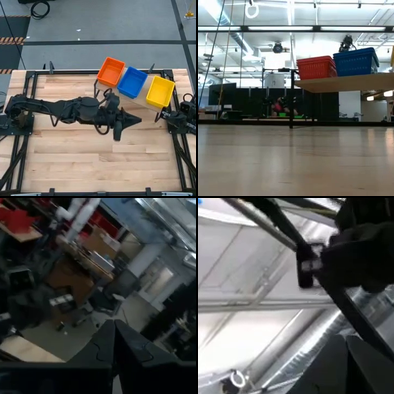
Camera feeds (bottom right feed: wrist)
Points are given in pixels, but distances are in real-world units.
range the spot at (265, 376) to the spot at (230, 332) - 1.6 meters.
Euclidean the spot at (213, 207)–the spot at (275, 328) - 2.6 meters.
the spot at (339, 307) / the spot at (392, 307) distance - 4.9 meters.
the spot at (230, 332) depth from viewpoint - 4.4 meters.
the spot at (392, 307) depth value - 5.5 meters.
